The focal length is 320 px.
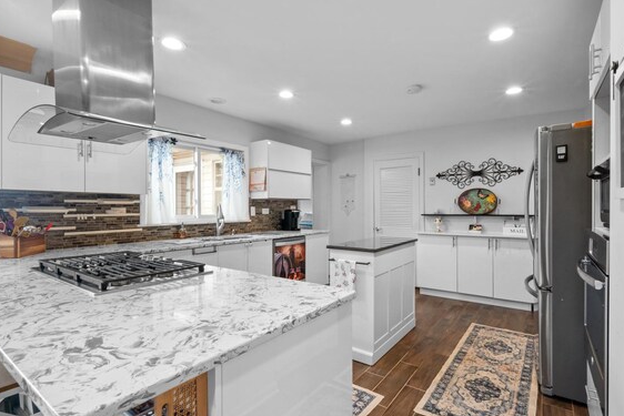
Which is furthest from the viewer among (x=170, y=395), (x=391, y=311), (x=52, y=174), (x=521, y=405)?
(x=391, y=311)

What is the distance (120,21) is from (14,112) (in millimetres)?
1248

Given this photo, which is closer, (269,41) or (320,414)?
(320,414)

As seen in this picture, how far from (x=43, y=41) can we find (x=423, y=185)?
4835mm

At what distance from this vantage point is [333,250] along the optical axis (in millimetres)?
2883

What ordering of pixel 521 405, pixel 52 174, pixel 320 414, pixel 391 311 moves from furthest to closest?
pixel 391 311, pixel 52 174, pixel 521 405, pixel 320 414

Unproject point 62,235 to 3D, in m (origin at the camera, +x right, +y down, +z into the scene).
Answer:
(-2.16, 0.24, 2.77)

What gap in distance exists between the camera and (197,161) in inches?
158

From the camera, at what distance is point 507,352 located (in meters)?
2.77

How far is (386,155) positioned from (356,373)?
13.0 feet

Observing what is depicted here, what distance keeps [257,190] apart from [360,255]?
228 cm

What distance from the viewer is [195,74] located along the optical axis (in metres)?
3.03

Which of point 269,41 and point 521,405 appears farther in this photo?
point 269,41

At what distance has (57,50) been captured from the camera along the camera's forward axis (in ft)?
5.68

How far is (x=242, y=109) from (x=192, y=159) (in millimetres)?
878

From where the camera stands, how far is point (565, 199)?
2.08 metres

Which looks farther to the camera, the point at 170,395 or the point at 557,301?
the point at 557,301

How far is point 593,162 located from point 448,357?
1776mm

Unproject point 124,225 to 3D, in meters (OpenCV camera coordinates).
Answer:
(-1.86, 0.18, 3.19)

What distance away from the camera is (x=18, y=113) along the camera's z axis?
7.50ft

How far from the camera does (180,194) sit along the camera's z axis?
394 cm

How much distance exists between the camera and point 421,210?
17.3 ft

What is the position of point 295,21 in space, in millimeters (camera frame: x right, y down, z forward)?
(-111, -1259, 2235)
